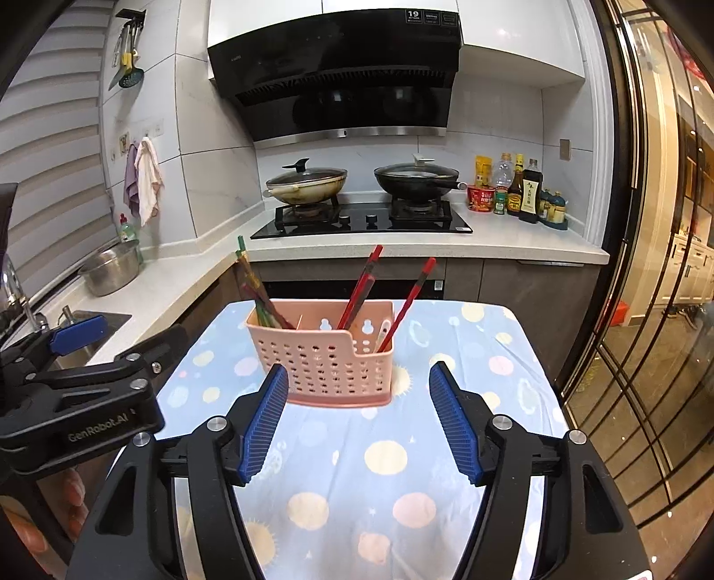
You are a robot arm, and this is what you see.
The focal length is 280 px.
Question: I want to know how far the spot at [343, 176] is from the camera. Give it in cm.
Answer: 96.3

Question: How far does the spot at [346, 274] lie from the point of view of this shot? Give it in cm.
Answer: 84.0

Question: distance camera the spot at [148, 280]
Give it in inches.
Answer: 27.2

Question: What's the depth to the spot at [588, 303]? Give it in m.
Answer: 0.800

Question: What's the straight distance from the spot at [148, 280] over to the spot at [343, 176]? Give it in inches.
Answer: 30.7

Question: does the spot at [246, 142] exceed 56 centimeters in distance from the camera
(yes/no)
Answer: yes

